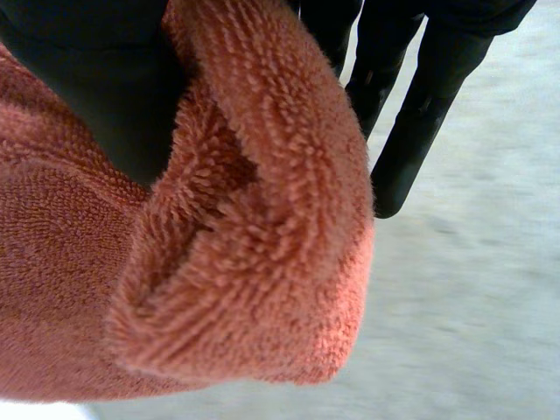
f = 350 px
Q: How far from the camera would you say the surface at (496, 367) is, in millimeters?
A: 468 mm.
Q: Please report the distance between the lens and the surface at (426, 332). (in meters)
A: 0.488 m.
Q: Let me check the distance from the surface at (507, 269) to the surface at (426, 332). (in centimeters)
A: 15.8 cm.
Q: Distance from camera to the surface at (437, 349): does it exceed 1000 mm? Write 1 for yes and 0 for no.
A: 0
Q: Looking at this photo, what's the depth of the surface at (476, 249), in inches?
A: 20.7 in.
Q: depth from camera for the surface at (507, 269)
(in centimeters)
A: 51.2 cm.
